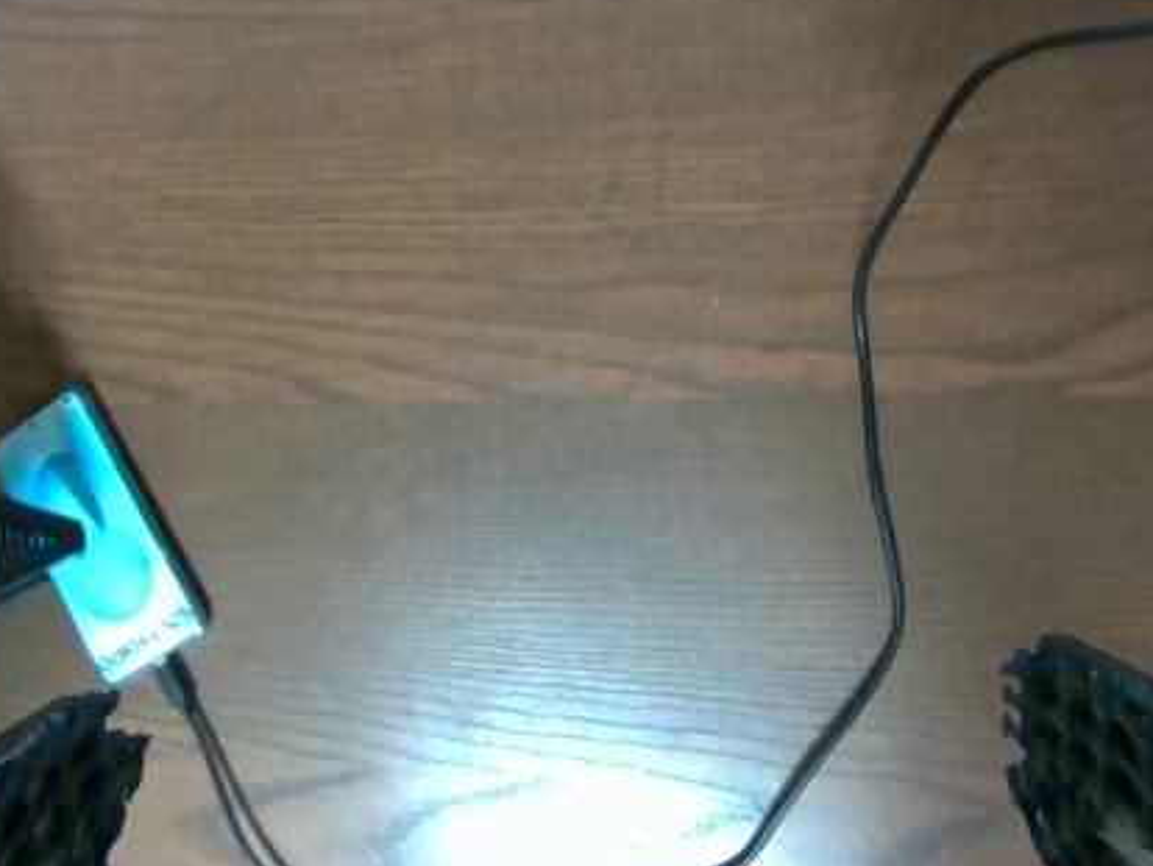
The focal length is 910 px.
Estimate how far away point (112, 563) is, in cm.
46.4
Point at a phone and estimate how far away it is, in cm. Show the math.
Position in the image: (129, 586)
Edge pixels: (37, 413), (164, 658)
Size in the image = √((164 - 37)² + (658 - 413)²) = 276 px
True size ≈ 14.5 cm
Distance from the camera = focal length · true size / size in the image = 910 · 14.5 / 276 = 47.8 cm
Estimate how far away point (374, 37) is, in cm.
44.2
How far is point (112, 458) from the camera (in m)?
0.47
